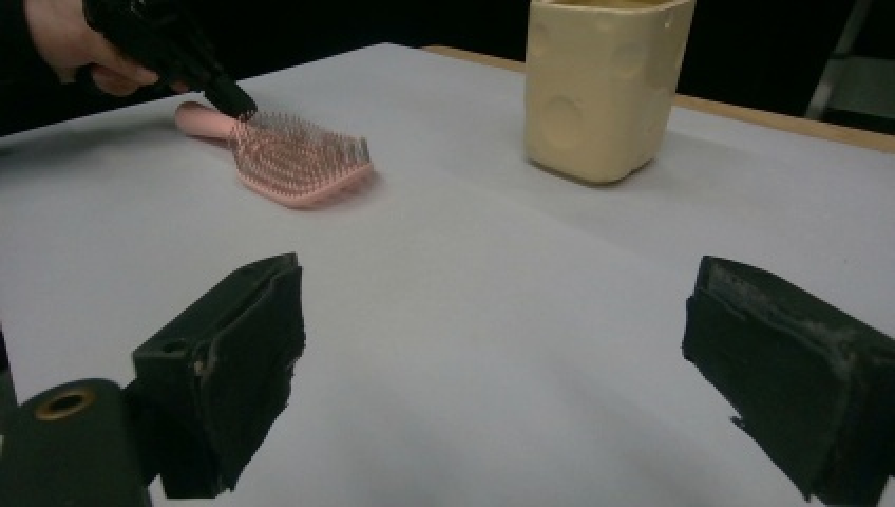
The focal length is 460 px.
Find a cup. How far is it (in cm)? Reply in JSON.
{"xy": [606, 45], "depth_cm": 25.7}
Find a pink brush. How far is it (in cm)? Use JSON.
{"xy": [300, 161], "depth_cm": 32.1}
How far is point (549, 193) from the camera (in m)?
0.311
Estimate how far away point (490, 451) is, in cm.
16.6
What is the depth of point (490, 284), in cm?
23.9
